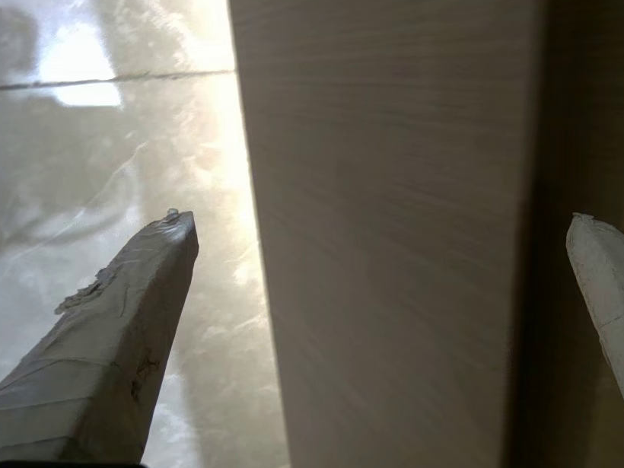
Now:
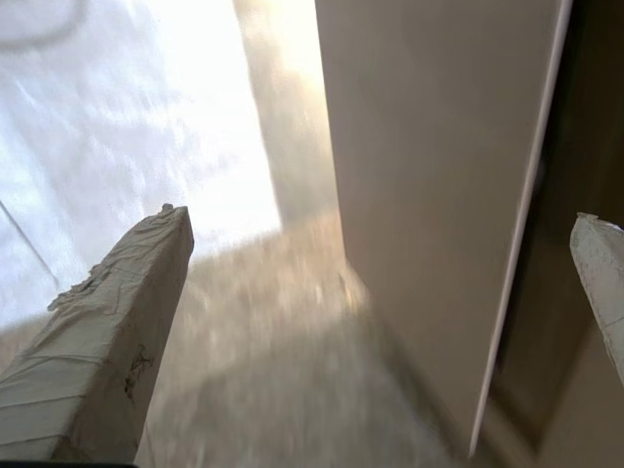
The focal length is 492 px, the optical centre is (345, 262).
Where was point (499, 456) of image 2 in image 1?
out of view
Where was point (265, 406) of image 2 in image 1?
out of view
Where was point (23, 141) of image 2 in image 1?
out of view
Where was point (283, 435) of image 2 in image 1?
out of view
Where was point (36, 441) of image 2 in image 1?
on the gripper
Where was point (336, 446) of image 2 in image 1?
out of view
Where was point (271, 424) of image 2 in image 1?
out of view
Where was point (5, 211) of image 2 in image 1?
out of view
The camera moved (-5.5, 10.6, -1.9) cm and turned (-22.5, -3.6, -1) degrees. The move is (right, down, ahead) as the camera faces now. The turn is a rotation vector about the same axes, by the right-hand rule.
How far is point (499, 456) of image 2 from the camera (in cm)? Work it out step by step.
In image 1: out of view, so can't triangulate
Depth ≈ 50.8 cm
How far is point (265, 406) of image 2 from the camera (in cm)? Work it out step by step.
In image 1: out of view, so can't triangulate
Depth ≈ 59.6 cm
